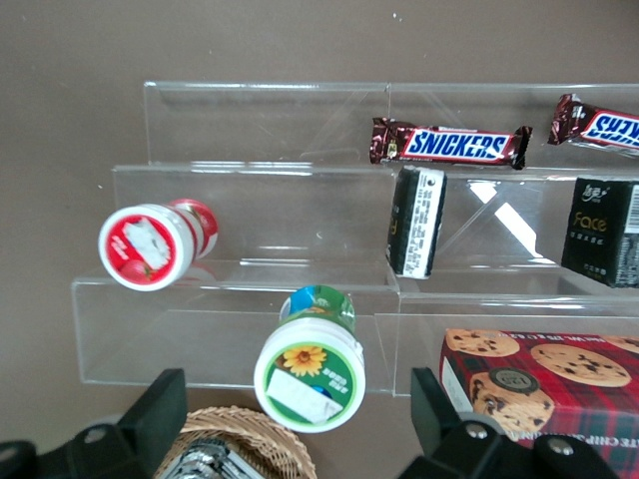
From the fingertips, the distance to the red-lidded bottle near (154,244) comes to 13.7 centimeters.
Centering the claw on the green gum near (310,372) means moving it 0.3 centimeters to the right and 1.4 centimeters down.
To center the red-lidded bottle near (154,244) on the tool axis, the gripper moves 9.6 centimeters to the left and 3.9 centimeters up.
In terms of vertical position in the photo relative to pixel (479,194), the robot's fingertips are further down.
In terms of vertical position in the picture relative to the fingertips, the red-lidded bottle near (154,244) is further up.
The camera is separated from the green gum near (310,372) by 18.4 centimeters.
